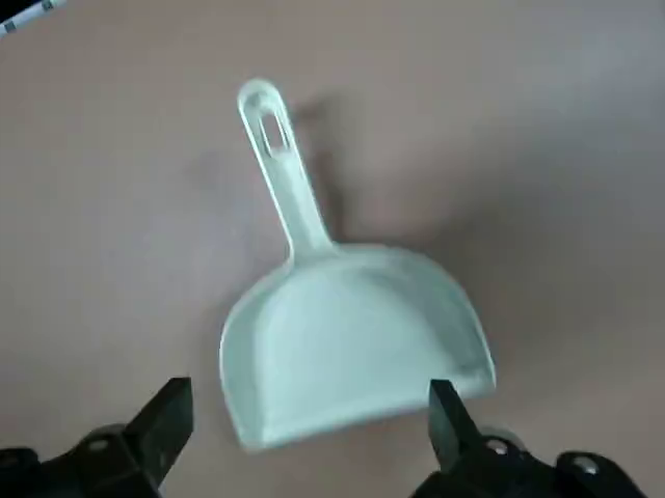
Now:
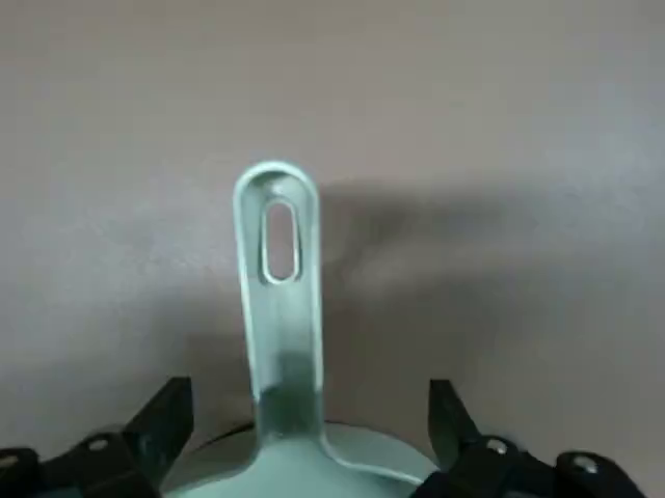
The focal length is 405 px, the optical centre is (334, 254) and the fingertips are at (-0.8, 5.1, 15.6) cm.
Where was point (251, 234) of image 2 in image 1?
[257, 135]
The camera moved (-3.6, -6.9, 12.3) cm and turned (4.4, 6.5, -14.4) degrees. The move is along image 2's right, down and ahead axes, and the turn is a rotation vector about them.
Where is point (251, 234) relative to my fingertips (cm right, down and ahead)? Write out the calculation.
In image 1: (257, 135)
Lens distortion: small
Corrected for the turn = (257, 135) rotated by (-4.4, -6.5, 14.4) degrees = (239, 144)
Parallax in y = 144 - 234 = -90 px
Pixels from centre = 144 - 254 = -110 px
Depth = (focal length * move down - pixels from centre * move ahead) / parallax = (405 * (-6.9) - (-110) * 12.3) / (-90) = (-2794.5 - (-1353)) / (-90) = -1441.5 / (-90) = 16.0 cm
Right of the camera = (x - centre x) * depth / focal length = (251 - 334) * 16.0 / 405 = -3.3 cm
Down from the camera = (y - centre y) * depth / focal length = (234 - 254) * 16.0 / 405 = -0.8 cm
Offset = (right, down, depth) - fingertips = (-3.3, -0.8, 16.0) - (-0.8, 5.1, 15.6) = (-2.5, -5.9, 0.4) cm
Between the fingers? no
